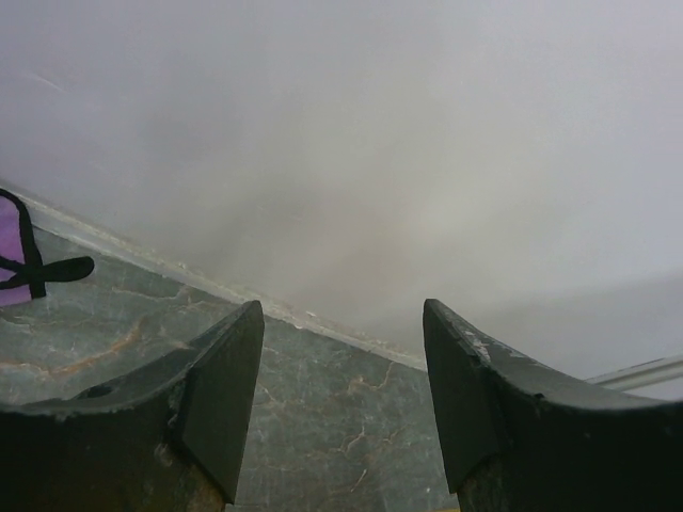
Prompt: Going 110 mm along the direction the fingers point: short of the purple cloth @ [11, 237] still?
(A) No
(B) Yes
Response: B

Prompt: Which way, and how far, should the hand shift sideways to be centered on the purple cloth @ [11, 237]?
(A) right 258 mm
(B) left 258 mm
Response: B

